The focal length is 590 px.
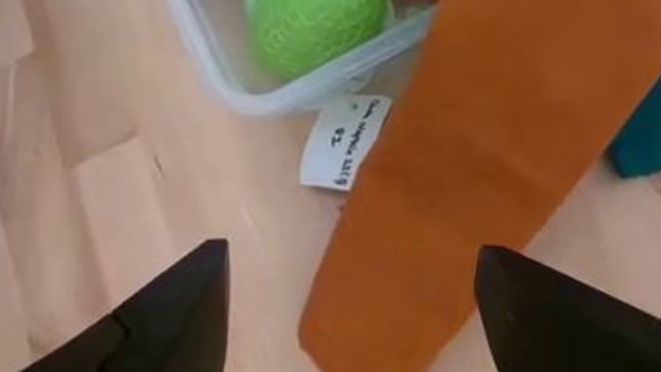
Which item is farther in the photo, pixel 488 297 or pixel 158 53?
pixel 158 53

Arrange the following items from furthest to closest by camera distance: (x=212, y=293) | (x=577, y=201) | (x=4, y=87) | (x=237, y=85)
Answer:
(x=4, y=87) > (x=577, y=201) > (x=237, y=85) > (x=212, y=293)

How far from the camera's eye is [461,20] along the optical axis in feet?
0.653

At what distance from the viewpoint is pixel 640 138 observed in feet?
0.833

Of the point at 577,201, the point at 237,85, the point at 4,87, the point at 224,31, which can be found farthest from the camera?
the point at 4,87

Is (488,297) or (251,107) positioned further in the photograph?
(251,107)

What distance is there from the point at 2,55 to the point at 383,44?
24.6cm

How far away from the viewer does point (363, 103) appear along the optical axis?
0.912ft

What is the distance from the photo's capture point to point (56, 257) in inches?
11.93

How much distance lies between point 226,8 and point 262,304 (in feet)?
0.511

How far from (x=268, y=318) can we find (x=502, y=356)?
0.188m

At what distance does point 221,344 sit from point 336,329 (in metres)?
0.154

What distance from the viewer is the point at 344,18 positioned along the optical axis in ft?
0.812

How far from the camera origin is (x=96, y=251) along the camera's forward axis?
0.299 meters

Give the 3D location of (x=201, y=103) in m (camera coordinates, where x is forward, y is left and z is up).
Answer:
(0.301, 0.068, 0.043)

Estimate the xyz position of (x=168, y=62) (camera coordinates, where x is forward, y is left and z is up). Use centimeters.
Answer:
(30.9, 8.7, 6.7)

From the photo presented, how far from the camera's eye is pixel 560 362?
0.084 meters

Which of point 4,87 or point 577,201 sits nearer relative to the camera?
point 577,201

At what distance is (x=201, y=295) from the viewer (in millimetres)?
81

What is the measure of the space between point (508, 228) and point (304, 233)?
0.096 meters

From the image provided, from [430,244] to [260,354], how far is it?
10.0 cm

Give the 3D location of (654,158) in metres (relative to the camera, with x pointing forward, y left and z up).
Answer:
(0.252, -0.135, 0.012)

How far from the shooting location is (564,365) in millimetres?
83
